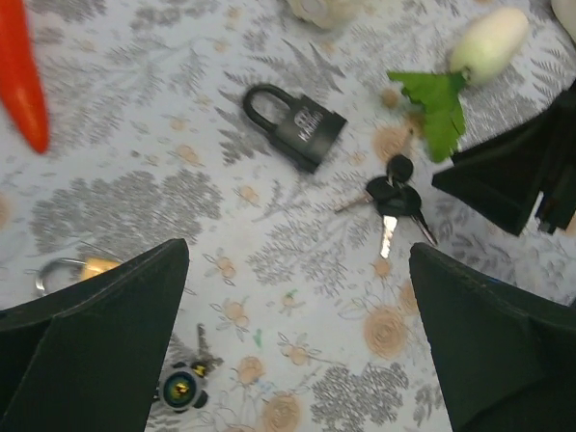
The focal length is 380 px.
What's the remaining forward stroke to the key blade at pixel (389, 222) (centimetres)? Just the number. 13
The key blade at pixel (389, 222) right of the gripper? yep
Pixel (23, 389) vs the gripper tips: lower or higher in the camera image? lower
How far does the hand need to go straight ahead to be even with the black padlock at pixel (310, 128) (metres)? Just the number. 0.17
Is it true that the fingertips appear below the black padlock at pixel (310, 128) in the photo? yep
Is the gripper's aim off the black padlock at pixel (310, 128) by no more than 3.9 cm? nope
